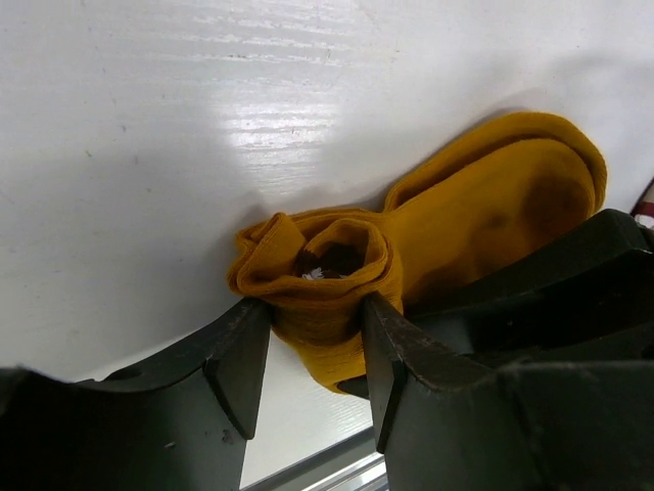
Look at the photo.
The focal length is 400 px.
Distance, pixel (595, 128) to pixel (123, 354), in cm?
about 25.0 centimetres

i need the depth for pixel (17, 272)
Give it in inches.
about 4.1 inches

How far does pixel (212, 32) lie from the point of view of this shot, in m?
about 0.098 metres

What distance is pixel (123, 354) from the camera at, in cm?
about 13.3 centimetres

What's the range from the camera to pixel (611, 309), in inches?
about 5.4 inches

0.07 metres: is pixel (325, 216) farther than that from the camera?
yes

